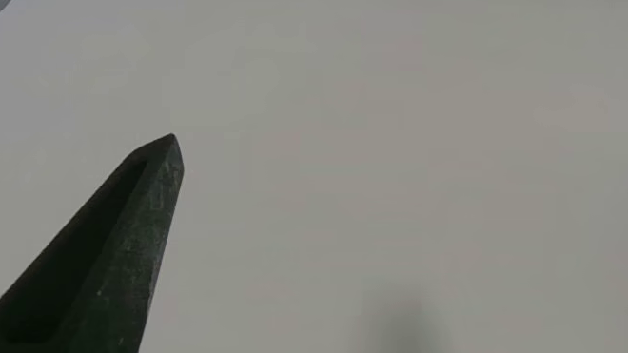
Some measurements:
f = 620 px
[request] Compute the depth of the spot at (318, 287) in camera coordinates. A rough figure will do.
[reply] Approximately 21 centimetres.
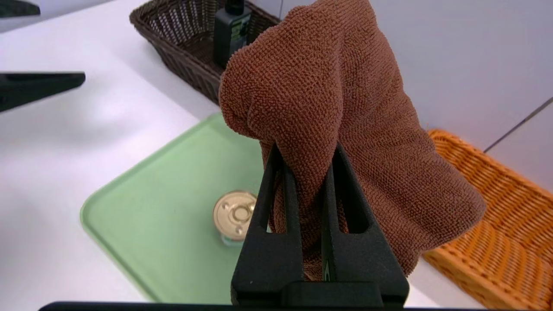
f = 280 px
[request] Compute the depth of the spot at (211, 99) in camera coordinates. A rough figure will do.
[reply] Approximately 50 centimetres.
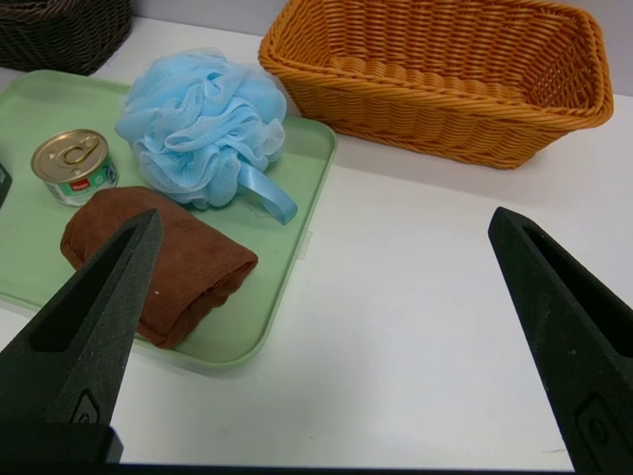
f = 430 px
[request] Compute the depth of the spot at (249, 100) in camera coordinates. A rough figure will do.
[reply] Approximately 32 centimetres.
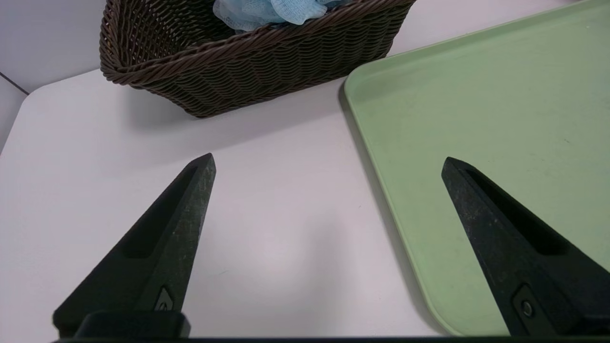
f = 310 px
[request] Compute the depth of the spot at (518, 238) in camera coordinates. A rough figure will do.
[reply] Approximately 8 centimetres.
